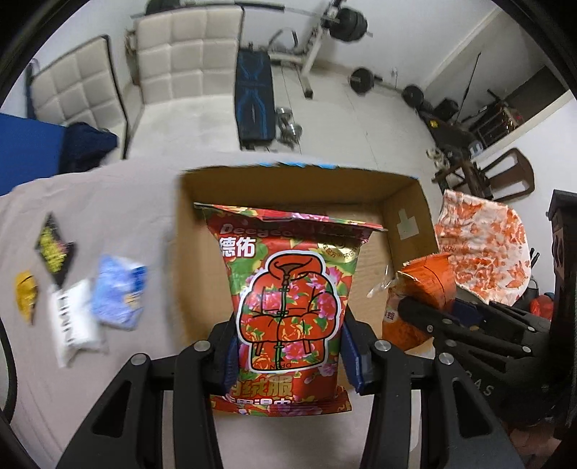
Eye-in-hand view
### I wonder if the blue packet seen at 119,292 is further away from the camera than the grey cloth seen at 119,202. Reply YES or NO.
NO

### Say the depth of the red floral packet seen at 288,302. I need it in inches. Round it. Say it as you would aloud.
four inches

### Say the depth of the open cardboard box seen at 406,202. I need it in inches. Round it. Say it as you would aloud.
thirteen inches

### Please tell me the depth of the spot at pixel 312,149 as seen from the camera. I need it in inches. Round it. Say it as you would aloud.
fifty-three inches

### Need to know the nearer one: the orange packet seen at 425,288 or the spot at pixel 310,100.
the orange packet seen at 425,288

